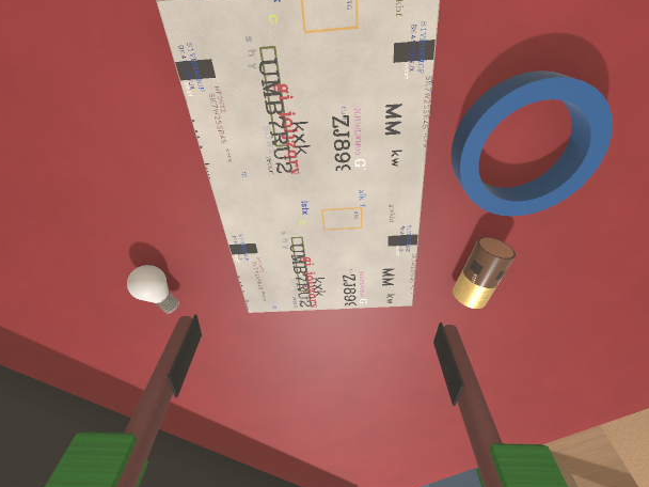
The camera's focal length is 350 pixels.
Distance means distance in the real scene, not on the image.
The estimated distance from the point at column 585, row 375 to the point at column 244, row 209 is 0.47 m.
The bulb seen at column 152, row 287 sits 0.33 m from the camera.
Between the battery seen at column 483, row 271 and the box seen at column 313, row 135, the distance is 0.19 m.
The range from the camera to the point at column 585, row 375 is 0.44 m.
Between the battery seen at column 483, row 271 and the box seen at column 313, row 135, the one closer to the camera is the box.
